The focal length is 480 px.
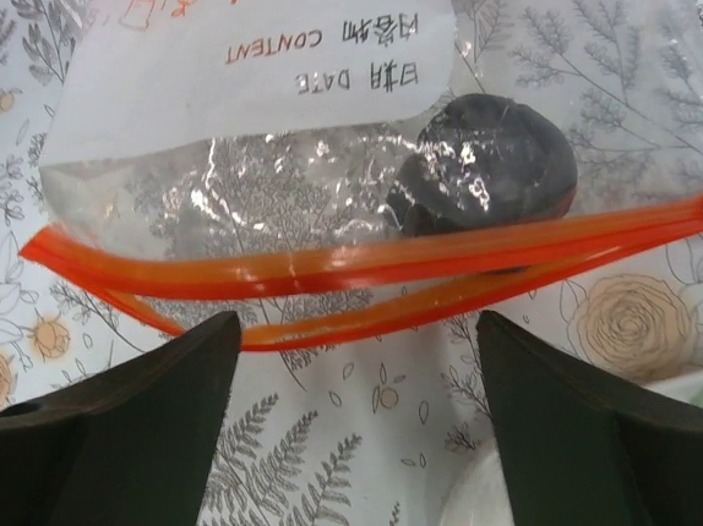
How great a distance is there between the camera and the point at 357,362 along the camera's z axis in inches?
7.53

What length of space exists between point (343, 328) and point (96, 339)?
0.12 metres

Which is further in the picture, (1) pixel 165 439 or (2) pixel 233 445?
(2) pixel 233 445

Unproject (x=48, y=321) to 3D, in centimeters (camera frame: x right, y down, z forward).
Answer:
(-14.3, 2.7, 22.8)

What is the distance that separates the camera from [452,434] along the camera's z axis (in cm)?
17.9

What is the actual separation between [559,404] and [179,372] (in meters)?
0.07

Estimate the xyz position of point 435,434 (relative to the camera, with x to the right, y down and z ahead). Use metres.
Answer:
(0.032, 0.065, 0.180)

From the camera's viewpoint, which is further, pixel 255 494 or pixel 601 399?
pixel 255 494

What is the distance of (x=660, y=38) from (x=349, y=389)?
182 millimetres

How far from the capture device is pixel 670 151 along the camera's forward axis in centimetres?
17.4

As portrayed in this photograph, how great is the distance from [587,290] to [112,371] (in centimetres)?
15.6

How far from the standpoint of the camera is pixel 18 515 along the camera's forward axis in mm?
59

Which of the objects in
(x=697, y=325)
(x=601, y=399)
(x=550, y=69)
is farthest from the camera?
(x=550, y=69)

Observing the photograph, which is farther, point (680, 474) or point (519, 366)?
point (519, 366)

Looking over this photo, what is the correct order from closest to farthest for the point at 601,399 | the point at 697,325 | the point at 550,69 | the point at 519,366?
the point at 601,399, the point at 519,366, the point at 697,325, the point at 550,69

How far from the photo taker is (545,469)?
0.306 feet

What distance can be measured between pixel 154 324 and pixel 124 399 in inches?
5.54

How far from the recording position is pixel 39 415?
7.1 centimetres

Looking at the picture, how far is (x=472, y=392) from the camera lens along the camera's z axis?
0.18 m

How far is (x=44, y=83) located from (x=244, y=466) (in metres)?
0.22

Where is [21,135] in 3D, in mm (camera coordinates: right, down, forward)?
(-169, -66, 247)

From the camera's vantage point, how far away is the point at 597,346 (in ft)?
0.56

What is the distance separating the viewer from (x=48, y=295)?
23.0 centimetres
